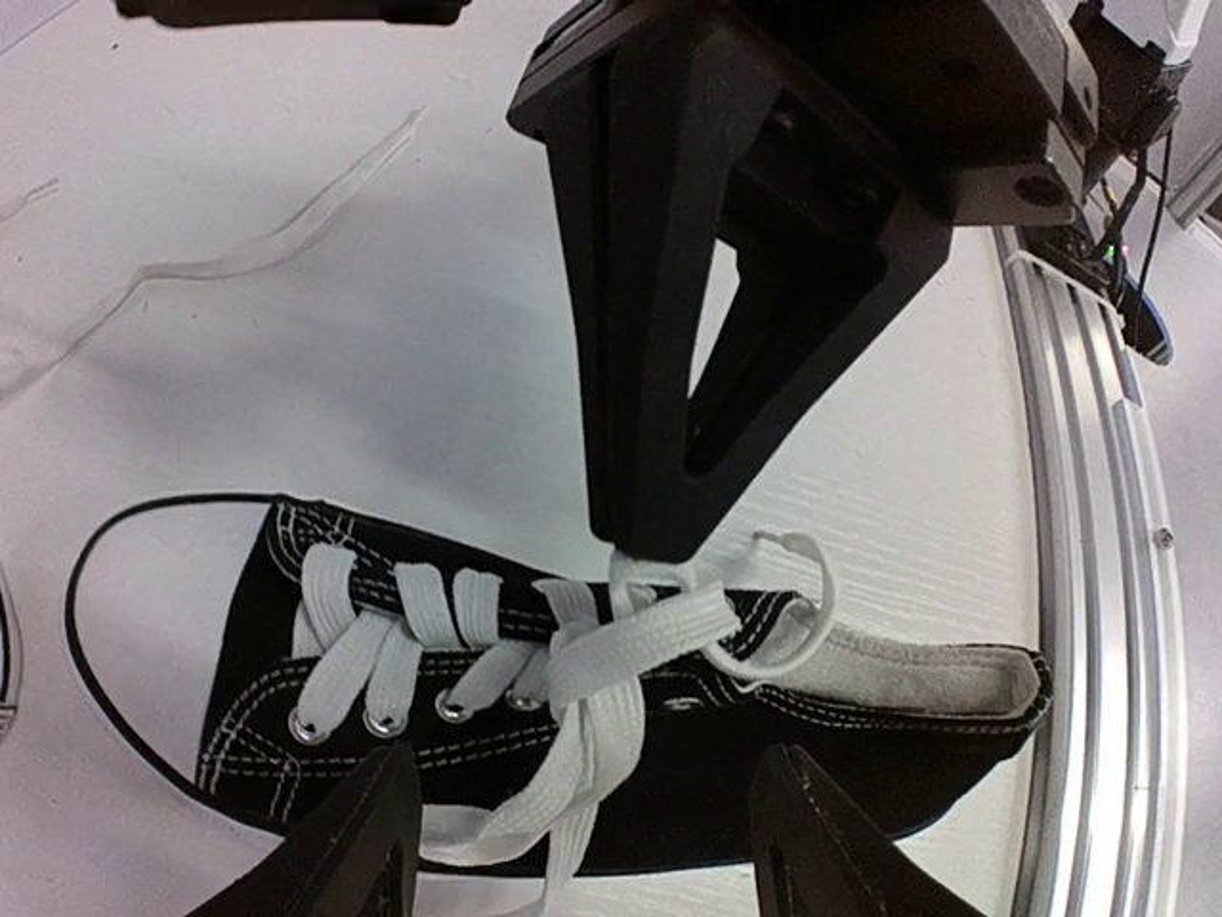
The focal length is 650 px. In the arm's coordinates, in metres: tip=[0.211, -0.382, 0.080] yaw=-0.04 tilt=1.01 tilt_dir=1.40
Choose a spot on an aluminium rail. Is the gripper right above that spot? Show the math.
Aluminium rail: pixel (1098, 574)
Spot straight below the gripper: (584, 778)
Offset right in the image ≈ 0.234 m
Offset up in the image ≈ 0.061 m
Image right, in the arm's axes = (cos(yaw), sin(yaw)) = (cos(-0.04), sin(-0.04)) = (0.999, -0.040)
Image up, in the arm's axes = (-sin(yaw), cos(yaw)) = (0.040, 0.999)
Move = offset right × image right + offset up × image up = 0.234 × (0.999, -0.040) + 0.061 × (0.040, 0.999) = (0.236, 0.052) m
Target = tip + move = (0.211, -0.382) + (0.236, 0.052) = (0.447, -0.330) m
Length of the move = √(0.236² + 0.052²) = 0.242 m
Lined up (within 0.02 m)? 0.242 ≥ 0.02, so no
